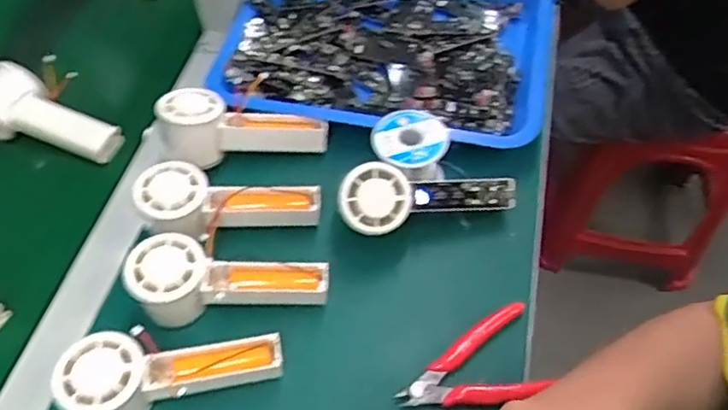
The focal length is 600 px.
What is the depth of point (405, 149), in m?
0.503
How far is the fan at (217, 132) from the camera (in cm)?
56.3
